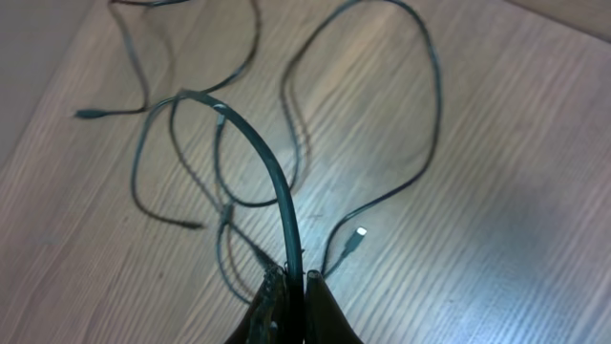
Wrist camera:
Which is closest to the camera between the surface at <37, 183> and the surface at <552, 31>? The surface at <552, 31>
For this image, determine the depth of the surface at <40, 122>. 46.8 centimeters
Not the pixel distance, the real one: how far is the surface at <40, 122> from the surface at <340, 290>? 50.5 centimeters
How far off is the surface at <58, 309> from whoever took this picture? 44.3 centimeters
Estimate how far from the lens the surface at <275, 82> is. 39.8 centimeters
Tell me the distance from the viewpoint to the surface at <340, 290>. 36.7 centimeters
